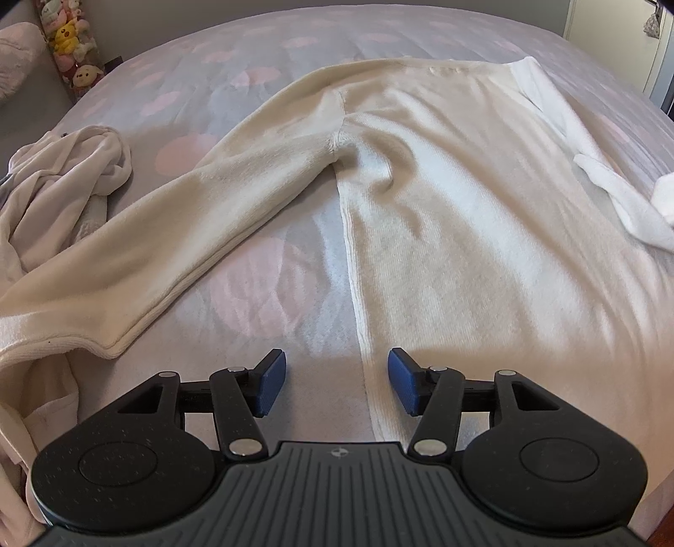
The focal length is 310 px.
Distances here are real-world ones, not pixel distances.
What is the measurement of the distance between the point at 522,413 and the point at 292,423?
118 mm

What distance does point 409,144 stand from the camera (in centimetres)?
24.1

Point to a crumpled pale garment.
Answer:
(55, 189)

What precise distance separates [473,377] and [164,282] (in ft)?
0.679

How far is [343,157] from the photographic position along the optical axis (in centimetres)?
23.8

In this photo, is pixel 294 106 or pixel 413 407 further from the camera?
pixel 294 106

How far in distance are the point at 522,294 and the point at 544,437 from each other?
0.146 metres

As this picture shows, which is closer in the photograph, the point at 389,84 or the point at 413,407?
the point at 413,407

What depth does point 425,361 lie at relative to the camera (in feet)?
0.534

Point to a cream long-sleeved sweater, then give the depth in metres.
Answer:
(442,202), 0.221 metres

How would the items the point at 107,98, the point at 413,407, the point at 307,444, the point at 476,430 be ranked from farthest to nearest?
the point at 107,98 → the point at 476,430 → the point at 413,407 → the point at 307,444

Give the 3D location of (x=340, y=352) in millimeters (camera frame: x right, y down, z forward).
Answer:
(1, 40, 170)

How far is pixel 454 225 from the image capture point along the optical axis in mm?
209

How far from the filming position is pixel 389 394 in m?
0.155

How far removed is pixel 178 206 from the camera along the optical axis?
0.215 m

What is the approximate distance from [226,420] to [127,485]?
0.106 ft

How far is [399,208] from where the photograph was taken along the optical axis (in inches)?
8.48

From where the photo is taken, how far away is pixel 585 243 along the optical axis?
0.646 ft

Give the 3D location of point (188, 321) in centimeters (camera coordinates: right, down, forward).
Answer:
(-9.6, 2.6, 18.4)
